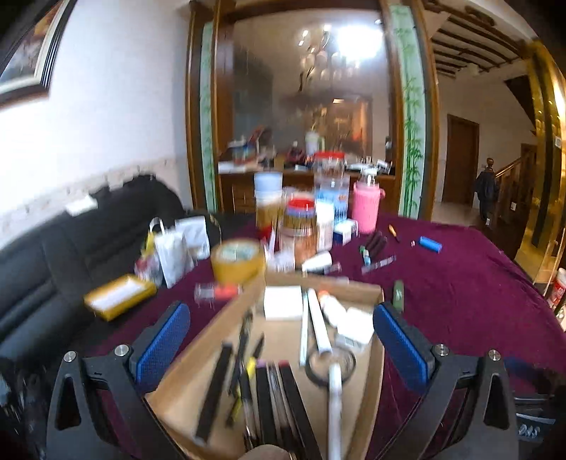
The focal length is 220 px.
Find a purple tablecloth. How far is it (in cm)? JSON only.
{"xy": [460, 301], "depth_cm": 30.2}
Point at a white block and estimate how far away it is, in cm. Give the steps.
Pixel: (283, 302)
Endpoints: (263, 303), (302, 303)
Span in pixels = 302 - 263 = 39 px
Physical span: about 5.8 cm
Depth = focal length * physical span / span in pixels = 220 * 5.8 / 39 = 32.7 cm
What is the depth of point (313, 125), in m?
1.344
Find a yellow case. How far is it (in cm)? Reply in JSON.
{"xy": [120, 297], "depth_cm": 72.6}
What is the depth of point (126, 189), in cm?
103.5
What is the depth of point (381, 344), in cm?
21.9
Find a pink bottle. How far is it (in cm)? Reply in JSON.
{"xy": [366, 207], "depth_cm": 57.3}
